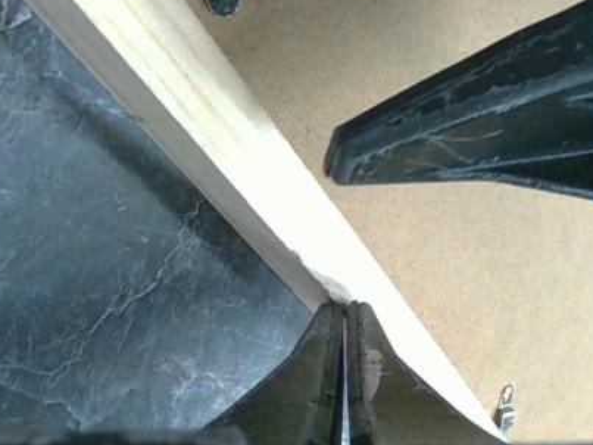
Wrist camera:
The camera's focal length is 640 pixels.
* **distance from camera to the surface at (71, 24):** 10.4 centimeters
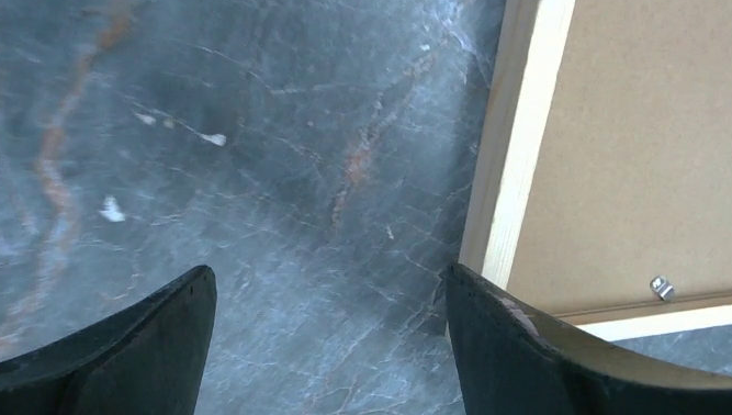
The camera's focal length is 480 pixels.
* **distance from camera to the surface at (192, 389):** 11.8 centimeters
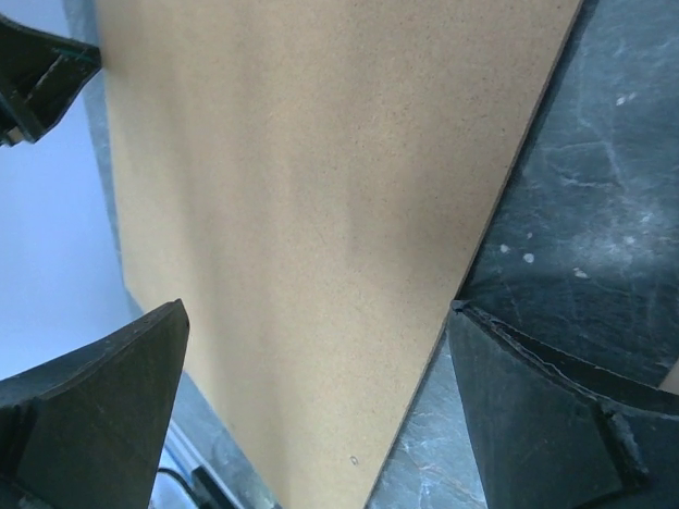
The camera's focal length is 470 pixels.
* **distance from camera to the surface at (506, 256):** 13.6 centimeters
